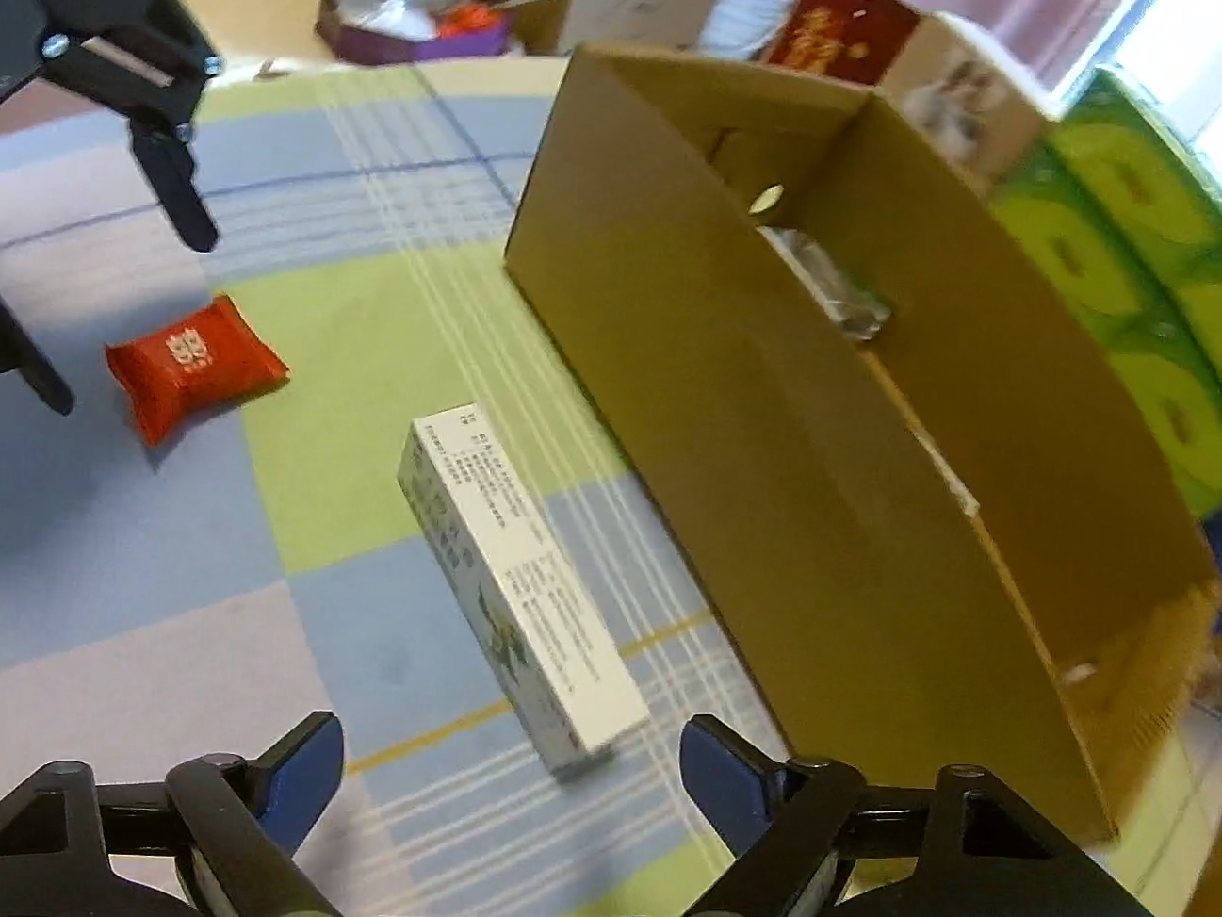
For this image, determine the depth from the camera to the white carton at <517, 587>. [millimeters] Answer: 207 mm
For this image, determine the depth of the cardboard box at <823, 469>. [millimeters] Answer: 195 mm
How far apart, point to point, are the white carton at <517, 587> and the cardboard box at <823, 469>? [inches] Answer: 3.9 in
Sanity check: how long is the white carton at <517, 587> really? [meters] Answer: 0.117 m
